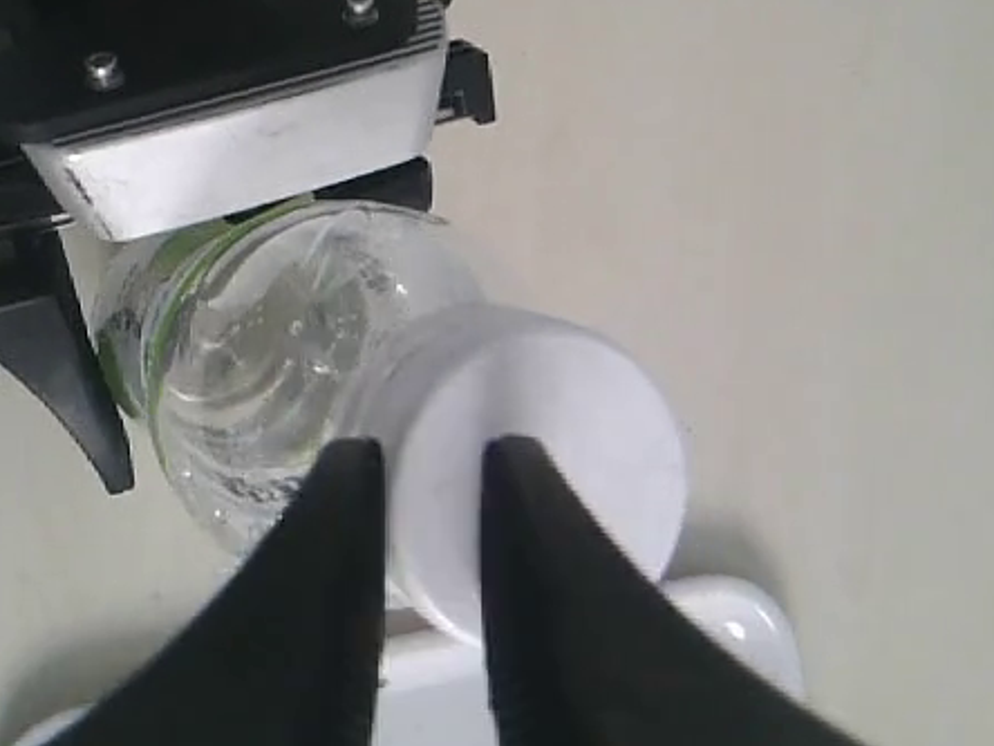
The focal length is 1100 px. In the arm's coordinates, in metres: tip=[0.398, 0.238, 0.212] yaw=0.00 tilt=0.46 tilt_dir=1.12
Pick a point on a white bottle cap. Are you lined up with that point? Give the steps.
White bottle cap: pixel (475, 375)
Spot straight below the gripper: (439, 524)
Offset right in the image ≈ 0.002 m
Offset up in the image ≈ 0.017 m
Image right, in the arm's axes = (cos(yaw), sin(yaw)) = (cos(0.00), sin(0.00)) = (1.000, 0.000)
Image up, in the arm's axes = (-sin(yaw), cos(yaw)) = (0.000, 1.000)
Move = offset right × image right + offset up × image up = 0.002 × (1.000, 0.000) + 0.017 × (0.000, 1.000) = (0.002, 0.017) m
Target = tip + move = (0.398, 0.238) + (0.002, 0.017) = (0.400, 0.255) m
Distance to move = √(0.002² + 0.017²) = 0.017 m
Lined up (within 0.02 m)? 0.017 < 0.02, so yes
